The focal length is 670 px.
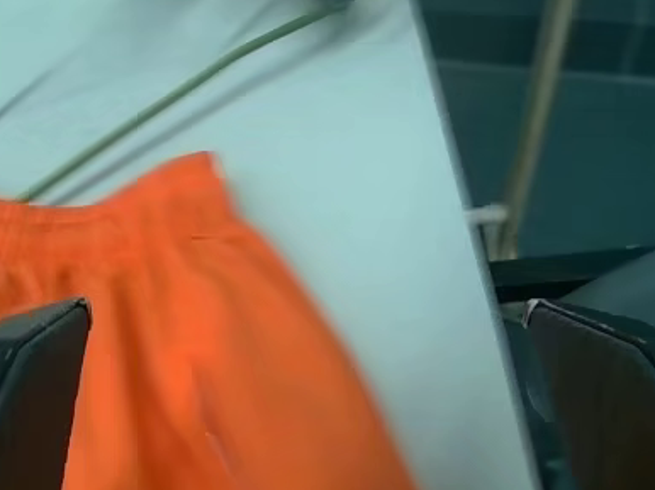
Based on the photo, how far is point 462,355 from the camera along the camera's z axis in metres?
0.184

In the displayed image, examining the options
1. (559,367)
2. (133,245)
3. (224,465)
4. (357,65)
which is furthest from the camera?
(357,65)

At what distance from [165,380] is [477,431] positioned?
81 mm

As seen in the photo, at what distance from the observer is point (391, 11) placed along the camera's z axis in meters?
0.298

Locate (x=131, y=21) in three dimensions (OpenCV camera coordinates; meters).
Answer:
(-0.093, -0.107, 0.316)

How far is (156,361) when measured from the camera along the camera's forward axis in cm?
17.6

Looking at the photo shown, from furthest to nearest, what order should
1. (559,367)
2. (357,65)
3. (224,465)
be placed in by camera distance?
(357,65) > (224,465) > (559,367)

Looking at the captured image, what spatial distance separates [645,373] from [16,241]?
0.611 feet

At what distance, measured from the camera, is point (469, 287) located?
0.199m

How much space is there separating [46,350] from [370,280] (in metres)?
0.133

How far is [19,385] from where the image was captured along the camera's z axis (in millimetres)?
69

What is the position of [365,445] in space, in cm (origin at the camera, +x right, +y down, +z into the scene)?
(0.9, 4.7, 15.6)

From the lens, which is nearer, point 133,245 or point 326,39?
point 133,245

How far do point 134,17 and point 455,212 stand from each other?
0.627 ft

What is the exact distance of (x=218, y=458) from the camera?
0.156 meters

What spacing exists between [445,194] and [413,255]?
0.092ft

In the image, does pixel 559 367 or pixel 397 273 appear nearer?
pixel 559 367

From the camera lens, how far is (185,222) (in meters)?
0.206

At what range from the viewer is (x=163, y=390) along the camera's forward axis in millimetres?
170

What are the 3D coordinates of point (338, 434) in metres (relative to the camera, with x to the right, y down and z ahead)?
(0.003, 0.045, 0.158)

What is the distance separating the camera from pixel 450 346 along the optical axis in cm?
18.6

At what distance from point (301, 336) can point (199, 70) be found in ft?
0.495

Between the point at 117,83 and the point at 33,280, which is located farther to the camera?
the point at 117,83
